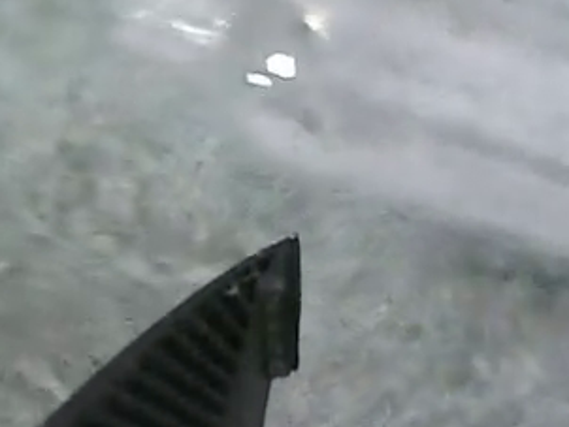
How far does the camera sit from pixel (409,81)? 170 mm
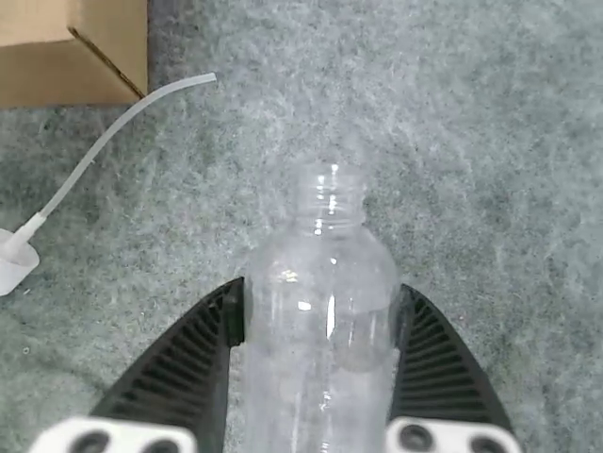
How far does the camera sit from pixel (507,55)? 178 mm
